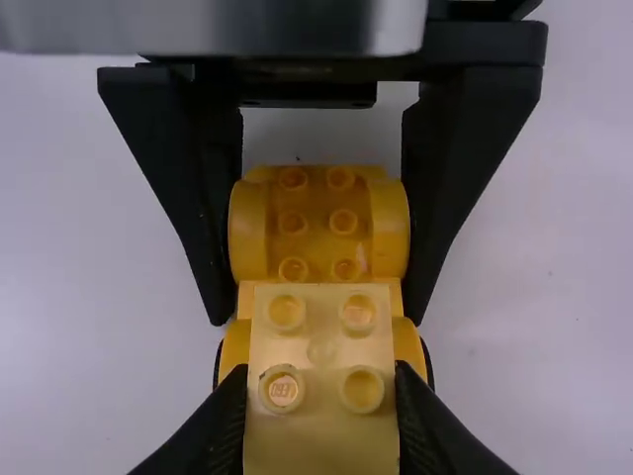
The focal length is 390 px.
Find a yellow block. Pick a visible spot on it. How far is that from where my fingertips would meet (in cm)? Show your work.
Where the fingertips would meet: pixel (320, 384), depth ≈ 9.5 cm
Yellow block: pixel (321, 395), depth ≈ 8.0 cm
Ahead = object depth − fingertip depth = 8.0 − 9.5 = -1.5 cm
Right of the fingertips ≈ 0.0 cm
Down from the fingertips ≈ -0.3 cm
Total distance = √(ahead² + right² + down²) = √((-1.5)² + 0.0² + (-0.3)²) = 1.5 cm
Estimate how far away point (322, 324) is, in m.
0.09
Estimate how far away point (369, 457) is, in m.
0.08
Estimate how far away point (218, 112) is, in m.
0.11
